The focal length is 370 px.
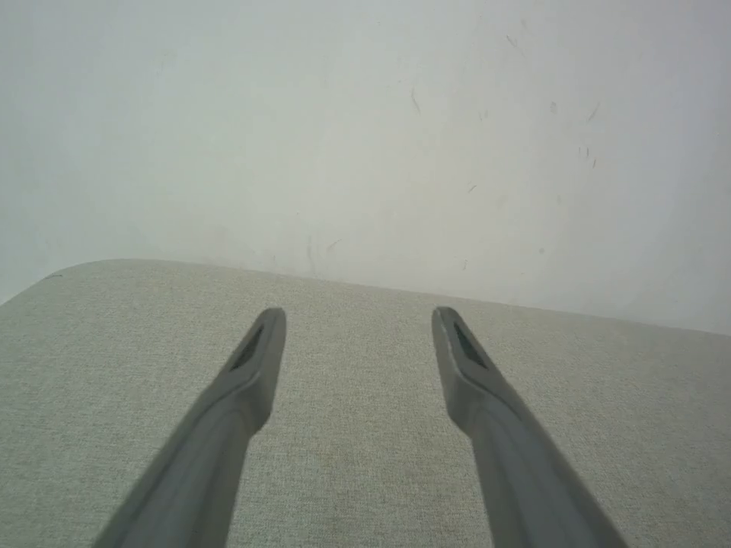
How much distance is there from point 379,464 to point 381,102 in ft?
1.485

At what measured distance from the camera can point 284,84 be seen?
1.633 feet

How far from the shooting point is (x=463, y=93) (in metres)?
0.512

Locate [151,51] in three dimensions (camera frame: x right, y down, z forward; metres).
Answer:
(-0.277, -0.288, 0.471)

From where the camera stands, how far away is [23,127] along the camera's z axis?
505 mm

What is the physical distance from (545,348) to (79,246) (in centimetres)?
68.8

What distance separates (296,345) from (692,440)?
13.46 inches

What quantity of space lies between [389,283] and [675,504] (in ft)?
1.516

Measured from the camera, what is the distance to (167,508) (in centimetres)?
5.6

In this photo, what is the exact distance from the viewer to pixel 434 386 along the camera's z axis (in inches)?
12.13

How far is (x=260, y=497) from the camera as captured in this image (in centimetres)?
21.1

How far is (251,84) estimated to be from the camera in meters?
0.497

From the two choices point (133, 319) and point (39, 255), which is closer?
point (133, 319)

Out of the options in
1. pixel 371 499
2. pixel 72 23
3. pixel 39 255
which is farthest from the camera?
pixel 39 255

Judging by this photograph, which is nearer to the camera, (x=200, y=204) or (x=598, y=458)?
(x=598, y=458)

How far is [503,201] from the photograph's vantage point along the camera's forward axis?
58.9cm

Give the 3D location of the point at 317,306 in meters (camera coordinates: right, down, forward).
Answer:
(-0.052, 0.035, 0.403)

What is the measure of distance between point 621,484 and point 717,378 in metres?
0.268

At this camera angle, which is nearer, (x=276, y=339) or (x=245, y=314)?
(x=276, y=339)

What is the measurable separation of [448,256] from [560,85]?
298 mm

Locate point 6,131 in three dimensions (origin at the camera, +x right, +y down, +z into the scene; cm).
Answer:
(-50.4, -20.0, 50.5)

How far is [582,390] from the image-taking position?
0.334m

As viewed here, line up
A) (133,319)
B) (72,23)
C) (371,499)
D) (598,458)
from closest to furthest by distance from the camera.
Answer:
1. (371,499)
2. (598,458)
3. (133,319)
4. (72,23)
